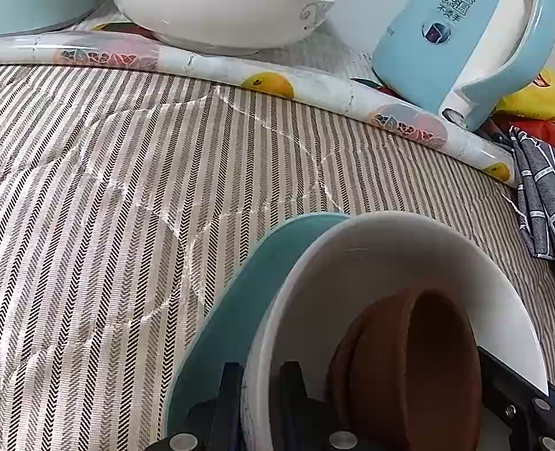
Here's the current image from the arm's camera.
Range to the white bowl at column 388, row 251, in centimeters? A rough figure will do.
Around 12 centimeters
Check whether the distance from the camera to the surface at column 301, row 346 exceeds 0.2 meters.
No
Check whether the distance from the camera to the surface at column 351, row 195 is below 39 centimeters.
Yes
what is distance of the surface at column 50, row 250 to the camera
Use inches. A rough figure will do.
Around 6 inches
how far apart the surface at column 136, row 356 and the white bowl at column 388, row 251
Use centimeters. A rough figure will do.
Around 11 centimeters
